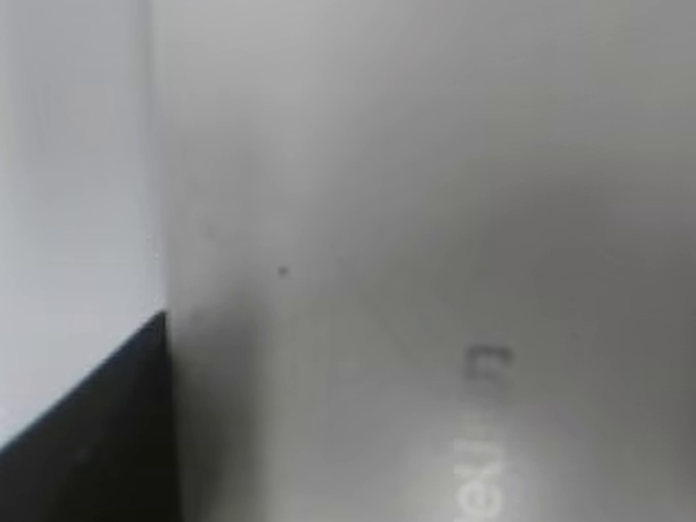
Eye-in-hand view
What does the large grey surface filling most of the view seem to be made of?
Smooth plastic or painted metal
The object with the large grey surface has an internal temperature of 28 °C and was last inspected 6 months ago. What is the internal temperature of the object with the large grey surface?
28 °C
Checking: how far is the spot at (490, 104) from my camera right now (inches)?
roughly 3.6 inches
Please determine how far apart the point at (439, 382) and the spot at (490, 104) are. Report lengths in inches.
roughly 1.0 inches
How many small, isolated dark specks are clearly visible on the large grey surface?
There is one small dark speck.
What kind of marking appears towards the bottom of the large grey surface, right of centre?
Blurred, sideways lettering
